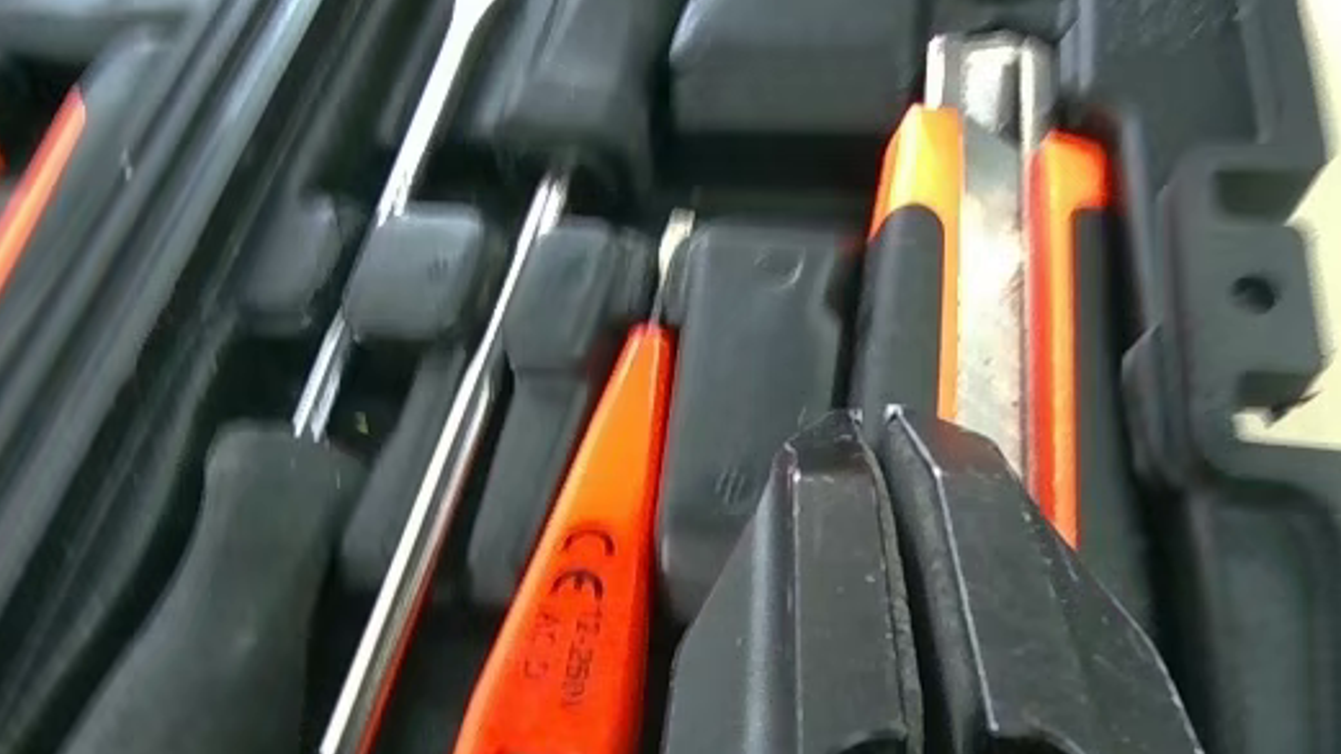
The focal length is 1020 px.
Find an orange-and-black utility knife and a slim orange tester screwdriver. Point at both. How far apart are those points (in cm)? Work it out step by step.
Orange-and-black utility knife: at (984, 286), depth ≈ 12.2 cm
Slim orange tester screwdriver: at (549, 678), depth ≈ 10.4 cm
Difference across the image ≈ 6.4 cm
Depth difference = 12.2 - 10.4 = 1.8 cm
Straight-line distance = √(difference across the image² + depth difference²) = √(6.4² + 1.8²) = 6.6 cm
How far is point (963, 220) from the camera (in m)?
0.126
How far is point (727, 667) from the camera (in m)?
0.062
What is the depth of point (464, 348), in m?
0.127
